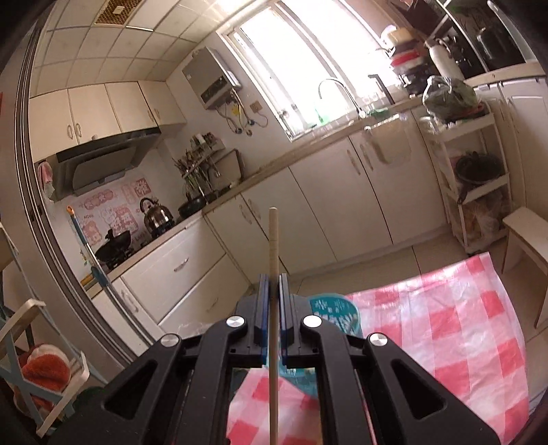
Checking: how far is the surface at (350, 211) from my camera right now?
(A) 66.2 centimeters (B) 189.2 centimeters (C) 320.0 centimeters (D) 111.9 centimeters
(D)
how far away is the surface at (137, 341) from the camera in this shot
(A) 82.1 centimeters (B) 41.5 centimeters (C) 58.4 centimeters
(A)
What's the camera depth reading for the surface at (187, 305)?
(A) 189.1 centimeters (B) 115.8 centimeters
(B)
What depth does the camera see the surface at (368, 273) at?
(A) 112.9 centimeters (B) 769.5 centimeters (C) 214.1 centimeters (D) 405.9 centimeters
(A)
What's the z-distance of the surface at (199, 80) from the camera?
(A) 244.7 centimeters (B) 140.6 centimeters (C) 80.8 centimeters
(B)
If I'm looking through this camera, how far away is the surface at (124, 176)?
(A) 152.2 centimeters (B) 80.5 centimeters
(A)
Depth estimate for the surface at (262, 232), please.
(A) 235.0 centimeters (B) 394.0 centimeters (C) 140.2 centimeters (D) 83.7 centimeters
(C)
